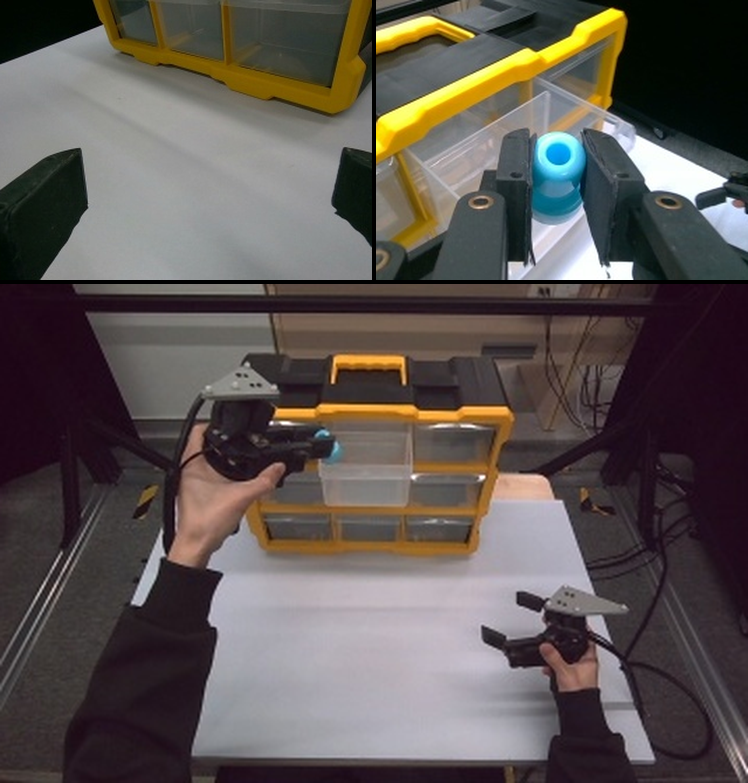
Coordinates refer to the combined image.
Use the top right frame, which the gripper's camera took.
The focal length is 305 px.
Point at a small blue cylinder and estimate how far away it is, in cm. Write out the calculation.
Pixel: (558, 175)
Endpoints: (557, 224), (560, 132)
Apparent size = √((560 - 557)² + (224 - 132)²) = 92 px
Real size ≈ 3.1 cm
Distance = focal length · real size / apparent size = 305 · 3.1 / 92 = 10.3 cm
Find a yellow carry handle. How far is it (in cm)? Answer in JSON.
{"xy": [396, 38], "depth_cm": 28.2}
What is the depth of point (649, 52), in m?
1.01
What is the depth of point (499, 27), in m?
0.28
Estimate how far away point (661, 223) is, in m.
0.06
